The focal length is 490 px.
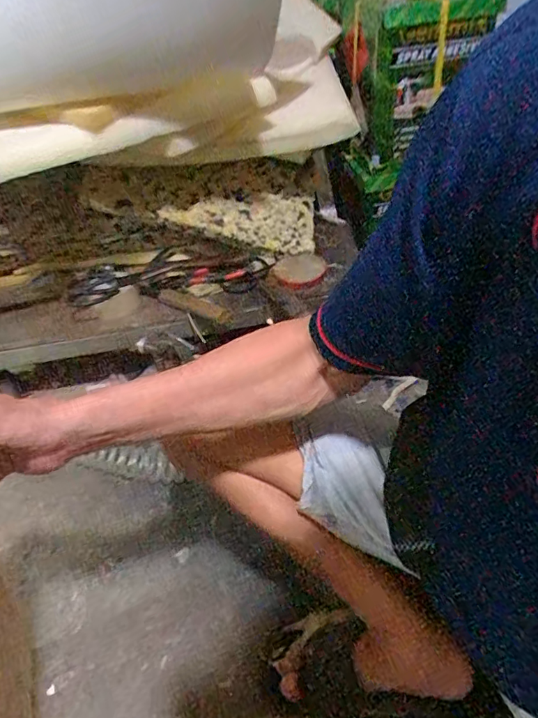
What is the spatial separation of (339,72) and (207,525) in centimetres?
94.6

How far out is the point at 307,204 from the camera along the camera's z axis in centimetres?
109.6

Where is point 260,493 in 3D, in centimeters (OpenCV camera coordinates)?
(-0.9, 14.9, 54.1)

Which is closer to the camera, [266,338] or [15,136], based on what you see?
[266,338]

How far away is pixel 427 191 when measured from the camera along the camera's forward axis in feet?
1.31

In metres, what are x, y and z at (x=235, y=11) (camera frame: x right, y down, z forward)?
(-0.062, -0.654, 0.918)

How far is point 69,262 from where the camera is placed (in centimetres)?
105.2

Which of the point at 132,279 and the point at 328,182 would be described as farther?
the point at 328,182

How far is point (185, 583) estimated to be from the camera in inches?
28.91

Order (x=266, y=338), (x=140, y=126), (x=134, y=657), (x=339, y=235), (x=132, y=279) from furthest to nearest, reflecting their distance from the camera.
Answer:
(x=339, y=235), (x=132, y=279), (x=140, y=126), (x=134, y=657), (x=266, y=338)

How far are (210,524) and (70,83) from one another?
68.5 cm

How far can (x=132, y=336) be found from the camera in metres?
0.91

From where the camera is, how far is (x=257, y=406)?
0.42 metres

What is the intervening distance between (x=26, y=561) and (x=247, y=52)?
102.3 cm

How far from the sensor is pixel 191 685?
630 millimetres

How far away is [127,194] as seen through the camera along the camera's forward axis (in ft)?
3.02

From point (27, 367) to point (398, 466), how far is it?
78.8 centimetres

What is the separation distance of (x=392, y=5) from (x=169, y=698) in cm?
117.9

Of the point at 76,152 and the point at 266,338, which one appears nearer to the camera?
the point at 266,338

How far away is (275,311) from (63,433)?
0.60 meters

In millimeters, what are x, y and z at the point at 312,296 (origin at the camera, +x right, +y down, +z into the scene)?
(85, -122, 956)

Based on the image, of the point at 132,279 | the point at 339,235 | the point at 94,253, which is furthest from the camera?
the point at 339,235

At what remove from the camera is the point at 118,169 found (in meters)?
0.86
